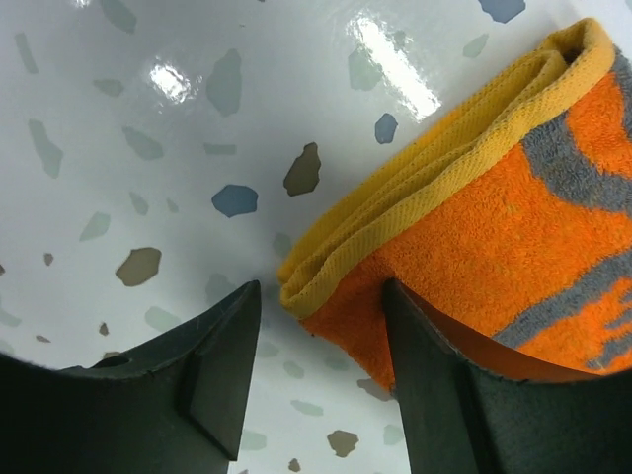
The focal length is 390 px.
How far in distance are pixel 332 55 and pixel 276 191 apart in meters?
0.047

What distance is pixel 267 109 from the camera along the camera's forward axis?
0.124m

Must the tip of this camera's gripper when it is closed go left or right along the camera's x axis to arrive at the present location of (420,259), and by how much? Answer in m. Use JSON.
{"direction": "right", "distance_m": 0.034}

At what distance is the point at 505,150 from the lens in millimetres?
108

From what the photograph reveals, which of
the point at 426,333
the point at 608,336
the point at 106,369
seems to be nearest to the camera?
the point at 106,369

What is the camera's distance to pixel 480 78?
0.407ft

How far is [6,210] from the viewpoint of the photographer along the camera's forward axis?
5.21 inches

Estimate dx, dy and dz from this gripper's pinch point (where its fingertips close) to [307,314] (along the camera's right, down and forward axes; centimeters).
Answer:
(-0.4, 0.6, -2.1)

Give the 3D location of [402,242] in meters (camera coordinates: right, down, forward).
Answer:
(0.026, 0.000, 0.129)

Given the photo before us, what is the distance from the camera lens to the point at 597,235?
0.130 metres

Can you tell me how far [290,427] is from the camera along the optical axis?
0.184 m

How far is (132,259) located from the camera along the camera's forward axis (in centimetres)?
14.3

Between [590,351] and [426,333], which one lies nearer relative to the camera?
[426,333]

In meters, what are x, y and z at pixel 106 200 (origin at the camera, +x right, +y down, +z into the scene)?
(-0.075, -0.015, 0.133)

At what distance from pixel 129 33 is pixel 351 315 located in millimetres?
113

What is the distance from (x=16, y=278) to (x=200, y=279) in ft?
0.223

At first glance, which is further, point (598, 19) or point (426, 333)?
point (598, 19)

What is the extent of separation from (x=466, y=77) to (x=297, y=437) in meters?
0.171

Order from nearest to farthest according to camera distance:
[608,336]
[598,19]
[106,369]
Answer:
1. [106,369]
2. [598,19]
3. [608,336]

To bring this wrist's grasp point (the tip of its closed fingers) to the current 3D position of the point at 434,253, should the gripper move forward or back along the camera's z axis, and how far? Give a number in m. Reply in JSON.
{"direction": "back", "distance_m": 0.019}

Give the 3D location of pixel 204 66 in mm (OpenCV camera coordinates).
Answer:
(-36, -54, 118)

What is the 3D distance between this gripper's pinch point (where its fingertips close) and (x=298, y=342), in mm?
29

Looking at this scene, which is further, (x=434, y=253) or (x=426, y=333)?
(x=434, y=253)

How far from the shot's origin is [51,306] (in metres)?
0.149

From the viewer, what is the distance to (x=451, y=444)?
2.82 inches

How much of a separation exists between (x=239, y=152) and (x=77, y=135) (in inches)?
2.04

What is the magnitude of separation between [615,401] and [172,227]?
13.3 cm
